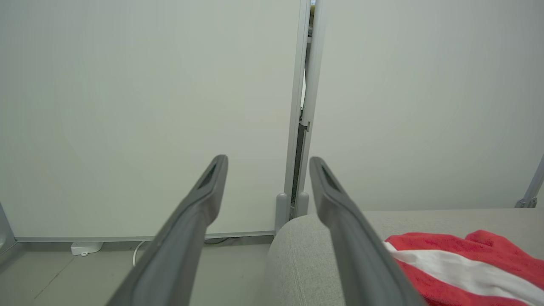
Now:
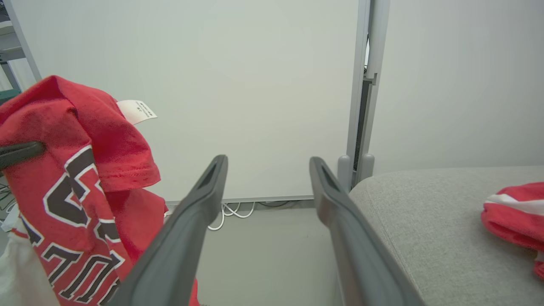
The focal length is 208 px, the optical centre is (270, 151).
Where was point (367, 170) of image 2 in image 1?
[302, 208]
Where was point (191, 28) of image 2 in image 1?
[136, 63]
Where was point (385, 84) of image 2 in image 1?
[317, 131]
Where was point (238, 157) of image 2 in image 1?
[176, 191]
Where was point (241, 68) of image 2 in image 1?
[184, 105]
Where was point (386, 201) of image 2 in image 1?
[302, 244]
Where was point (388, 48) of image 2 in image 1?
[319, 102]
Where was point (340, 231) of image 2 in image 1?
on the gripper
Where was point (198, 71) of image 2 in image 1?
[139, 103]
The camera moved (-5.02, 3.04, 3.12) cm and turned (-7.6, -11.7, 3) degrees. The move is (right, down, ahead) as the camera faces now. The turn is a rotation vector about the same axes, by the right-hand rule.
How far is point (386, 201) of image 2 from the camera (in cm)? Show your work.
Match in image 1: (302, 244)
Lens distortion: small
With the camera's turn undone = (302, 244) rotated by (7.6, 11.7, -3) degrees = (349, 214)
Disparity in x = 349 − 386 = -37 px
Pixels from centre = 349 − 270 = 79 px
Depth = (focal length × move right − pixels from centre × move ahead) ÷ disparity = (208 × (-5.02) − 79 × 3.12) ÷ (-37) = (-1044.16 − 246.48) ÷ (-37) = -1290.64 ÷ (-37) = 34.9 cm
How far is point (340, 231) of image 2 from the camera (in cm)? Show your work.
Match in image 1: it moves with the camera, so can't triangulate
Depth by eye ≈ 6.7 cm
